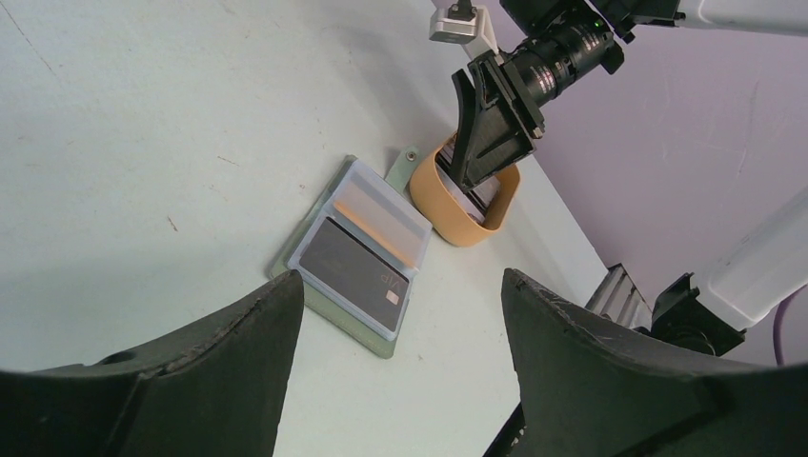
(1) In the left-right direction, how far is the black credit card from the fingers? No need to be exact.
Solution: left by 2 inches
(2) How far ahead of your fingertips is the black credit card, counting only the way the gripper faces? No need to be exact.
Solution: approximately 4 inches
